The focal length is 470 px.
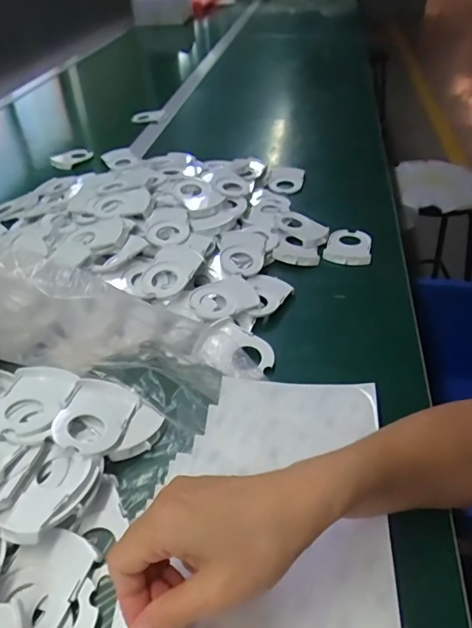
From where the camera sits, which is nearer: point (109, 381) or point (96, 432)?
point (96, 432)

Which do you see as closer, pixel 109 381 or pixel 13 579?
pixel 13 579

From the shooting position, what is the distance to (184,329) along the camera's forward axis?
0.445 m

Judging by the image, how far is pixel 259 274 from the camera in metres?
0.555

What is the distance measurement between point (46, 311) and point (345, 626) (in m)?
0.358

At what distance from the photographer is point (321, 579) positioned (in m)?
0.302

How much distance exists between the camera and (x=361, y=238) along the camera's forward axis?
61.8cm

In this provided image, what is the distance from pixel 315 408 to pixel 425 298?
2.301 ft

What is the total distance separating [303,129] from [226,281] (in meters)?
0.761

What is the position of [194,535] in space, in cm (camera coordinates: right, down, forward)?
(-2.2, 11.5, 24.3)

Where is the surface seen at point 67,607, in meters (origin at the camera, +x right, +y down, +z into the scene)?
(-0.109, 0.191, 0.305)

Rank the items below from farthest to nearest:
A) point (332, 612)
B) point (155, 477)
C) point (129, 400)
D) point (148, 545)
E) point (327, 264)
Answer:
point (327, 264), point (129, 400), point (155, 477), point (332, 612), point (148, 545)

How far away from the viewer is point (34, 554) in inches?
12.92

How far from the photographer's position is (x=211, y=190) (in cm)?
66.4

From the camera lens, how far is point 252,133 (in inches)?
43.59

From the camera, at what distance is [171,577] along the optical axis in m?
0.278

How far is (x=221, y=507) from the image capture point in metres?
0.254

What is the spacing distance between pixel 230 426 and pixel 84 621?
16.7 centimetres

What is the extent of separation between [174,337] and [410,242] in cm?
122.2

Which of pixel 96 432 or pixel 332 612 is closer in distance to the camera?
pixel 332 612

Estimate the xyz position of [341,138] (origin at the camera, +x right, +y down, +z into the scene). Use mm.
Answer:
(249, -416, 1110)

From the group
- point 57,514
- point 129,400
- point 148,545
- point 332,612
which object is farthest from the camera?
point 129,400
